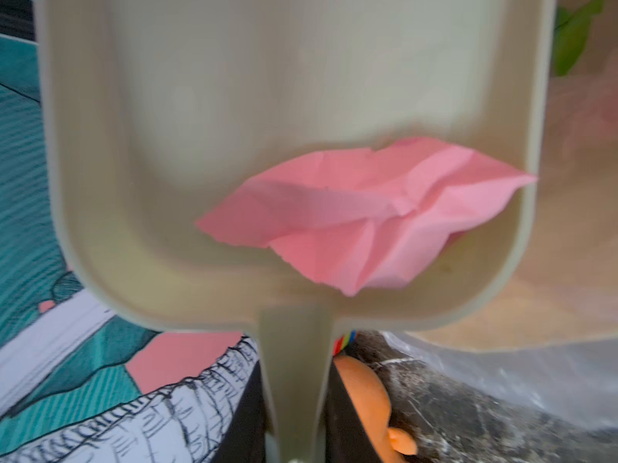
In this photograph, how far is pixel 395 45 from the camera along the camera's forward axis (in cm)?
6.4

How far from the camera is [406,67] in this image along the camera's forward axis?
0.214ft

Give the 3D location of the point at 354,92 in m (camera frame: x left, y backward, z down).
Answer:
(-0.012, -0.067, -0.034)

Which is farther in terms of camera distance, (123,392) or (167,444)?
(167,444)

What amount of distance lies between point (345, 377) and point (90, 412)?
0.31 meters

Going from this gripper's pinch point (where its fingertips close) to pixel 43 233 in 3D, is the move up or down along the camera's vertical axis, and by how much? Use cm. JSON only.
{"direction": "up", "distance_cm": 4.6}

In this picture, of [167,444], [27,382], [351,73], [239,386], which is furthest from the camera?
[239,386]

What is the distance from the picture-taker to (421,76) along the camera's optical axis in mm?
66

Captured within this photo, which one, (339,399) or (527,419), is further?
(527,419)

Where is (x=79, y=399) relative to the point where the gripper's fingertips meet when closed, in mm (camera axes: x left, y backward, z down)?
(232, -166, 114)

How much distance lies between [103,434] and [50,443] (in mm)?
42

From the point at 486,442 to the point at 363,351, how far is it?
0.18 metres

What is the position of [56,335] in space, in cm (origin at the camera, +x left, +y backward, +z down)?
(26.1, -25.8, 10.1)

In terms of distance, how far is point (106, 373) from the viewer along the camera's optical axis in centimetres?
28.0

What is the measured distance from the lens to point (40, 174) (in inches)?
10.78

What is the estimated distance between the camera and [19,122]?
0.27 m

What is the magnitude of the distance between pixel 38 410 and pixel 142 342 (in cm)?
9.7

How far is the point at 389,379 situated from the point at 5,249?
513 mm

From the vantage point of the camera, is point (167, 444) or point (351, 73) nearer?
point (351, 73)

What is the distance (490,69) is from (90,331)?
0.38 meters

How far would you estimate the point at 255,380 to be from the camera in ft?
0.27

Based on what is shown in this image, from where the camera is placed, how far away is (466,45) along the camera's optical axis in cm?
6.2

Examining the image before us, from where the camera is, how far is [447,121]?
67 millimetres

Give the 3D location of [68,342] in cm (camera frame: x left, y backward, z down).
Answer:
(25.4, -26.3, 10.9)

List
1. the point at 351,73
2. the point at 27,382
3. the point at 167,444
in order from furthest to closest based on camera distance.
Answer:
the point at 167,444 > the point at 27,382 > the point at 351,73

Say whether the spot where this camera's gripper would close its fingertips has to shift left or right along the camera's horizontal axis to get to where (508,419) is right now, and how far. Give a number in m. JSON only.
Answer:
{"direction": "right", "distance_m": 0.243}

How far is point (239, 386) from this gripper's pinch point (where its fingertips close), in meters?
0.34
